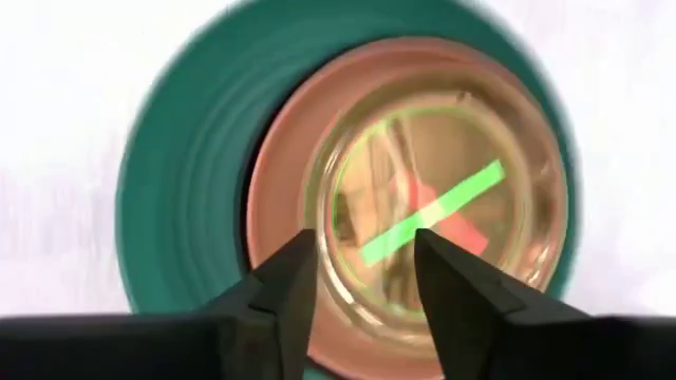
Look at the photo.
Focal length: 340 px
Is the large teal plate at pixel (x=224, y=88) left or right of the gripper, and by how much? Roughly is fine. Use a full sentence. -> The lateral offset of the large teal plate from the gripper fingertips is 8 cm to the left.
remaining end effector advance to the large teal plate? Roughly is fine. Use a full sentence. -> In the gripper's forward direction, the gap from the tips to the large teal plate measures 11 cm.
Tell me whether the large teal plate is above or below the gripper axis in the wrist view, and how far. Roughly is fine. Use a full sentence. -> In the eye-in-hand camera, the up/down gap between the gripper's aim and the large teal plate is 4 cm up.
